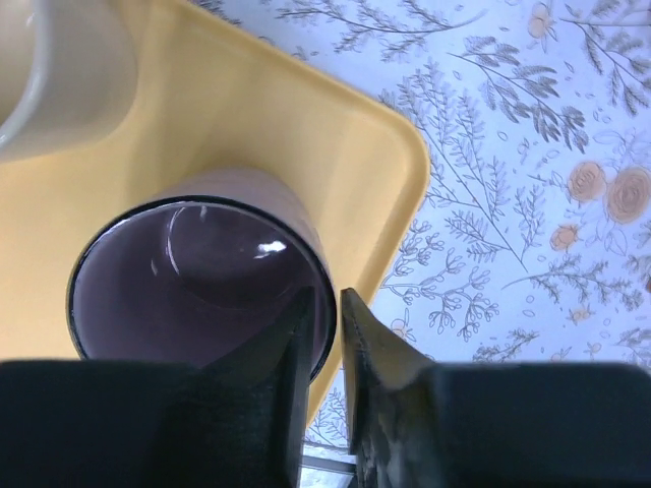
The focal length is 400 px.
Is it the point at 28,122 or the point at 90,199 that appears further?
the point at 90,199

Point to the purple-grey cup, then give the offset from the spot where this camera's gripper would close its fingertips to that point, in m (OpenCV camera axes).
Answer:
(198,275), offset (-0.065, -0.005, 0.051)

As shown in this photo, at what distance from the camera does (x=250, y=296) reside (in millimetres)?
207

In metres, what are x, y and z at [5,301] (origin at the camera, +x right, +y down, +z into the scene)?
(-0.166, 0.027, 0.202)

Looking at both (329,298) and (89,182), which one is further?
(89,182)

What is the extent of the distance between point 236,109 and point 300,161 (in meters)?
0.042

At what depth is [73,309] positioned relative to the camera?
0.128 meters

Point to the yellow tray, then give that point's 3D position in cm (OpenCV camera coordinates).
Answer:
(305,132), at (-1.2, -6.1, 21.1)

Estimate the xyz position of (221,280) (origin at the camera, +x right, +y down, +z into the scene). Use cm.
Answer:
(-5.5, 1.6, 20.4)

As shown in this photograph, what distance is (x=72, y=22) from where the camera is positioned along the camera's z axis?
0.367 ft

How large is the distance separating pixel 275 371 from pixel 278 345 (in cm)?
1.7

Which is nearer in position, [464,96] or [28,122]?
[28,122]

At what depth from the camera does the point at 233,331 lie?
0.190 metres

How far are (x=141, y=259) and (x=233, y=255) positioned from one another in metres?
0.046

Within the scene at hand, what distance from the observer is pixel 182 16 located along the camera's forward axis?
18.3cm

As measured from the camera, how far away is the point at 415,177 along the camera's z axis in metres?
0.227

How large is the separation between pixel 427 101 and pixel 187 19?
0.130 metres

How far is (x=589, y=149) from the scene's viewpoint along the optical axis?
0.839ft

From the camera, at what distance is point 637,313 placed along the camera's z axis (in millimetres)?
310
